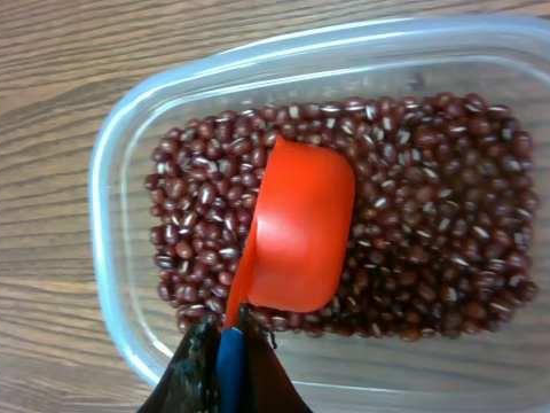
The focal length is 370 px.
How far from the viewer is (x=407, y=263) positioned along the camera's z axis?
151mm

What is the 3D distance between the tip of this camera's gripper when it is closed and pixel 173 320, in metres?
0.119

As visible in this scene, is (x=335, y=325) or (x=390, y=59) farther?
(x=390, y=59)

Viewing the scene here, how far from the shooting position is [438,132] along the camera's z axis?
0.449 feet

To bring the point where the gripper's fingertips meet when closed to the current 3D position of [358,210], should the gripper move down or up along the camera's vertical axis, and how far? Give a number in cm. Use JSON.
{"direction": "up", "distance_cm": 3.3}

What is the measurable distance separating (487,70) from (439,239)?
78 millimetres

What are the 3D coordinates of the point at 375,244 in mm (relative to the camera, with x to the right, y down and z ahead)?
(39, 15, 153)

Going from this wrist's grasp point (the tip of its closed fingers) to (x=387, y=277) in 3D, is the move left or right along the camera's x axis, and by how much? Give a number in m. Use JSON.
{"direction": "right", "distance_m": 0.054}

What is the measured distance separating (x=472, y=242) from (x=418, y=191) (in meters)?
0.025

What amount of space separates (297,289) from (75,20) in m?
0.200

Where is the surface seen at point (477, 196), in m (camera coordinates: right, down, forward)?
(0.069, -0.003, 0.135)

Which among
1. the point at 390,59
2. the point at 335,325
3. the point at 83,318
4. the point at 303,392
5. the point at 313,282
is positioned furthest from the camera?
the point at 83,318

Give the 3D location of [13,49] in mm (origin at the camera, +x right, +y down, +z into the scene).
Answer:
(-164, -98, 215)

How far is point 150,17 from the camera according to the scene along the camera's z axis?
0.194 m

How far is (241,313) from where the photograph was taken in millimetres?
93

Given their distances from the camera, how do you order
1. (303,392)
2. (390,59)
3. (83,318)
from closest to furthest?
(390,59), (303,392), (83,318)

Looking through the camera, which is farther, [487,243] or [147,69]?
[147,69]

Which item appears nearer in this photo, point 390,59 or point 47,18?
point 390,59

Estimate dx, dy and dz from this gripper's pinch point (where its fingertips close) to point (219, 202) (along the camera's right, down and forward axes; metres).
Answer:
(-0.012, -0.036, 0.052)

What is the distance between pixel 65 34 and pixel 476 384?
0.282 meters

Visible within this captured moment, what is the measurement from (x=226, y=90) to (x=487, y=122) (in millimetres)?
112

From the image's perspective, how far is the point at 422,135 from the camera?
0.448ft

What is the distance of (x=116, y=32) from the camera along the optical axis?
19.9 cm

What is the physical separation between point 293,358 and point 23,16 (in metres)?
0.255

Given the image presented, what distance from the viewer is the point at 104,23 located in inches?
7.89

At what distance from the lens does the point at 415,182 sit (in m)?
0.144

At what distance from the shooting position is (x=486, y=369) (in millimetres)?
175
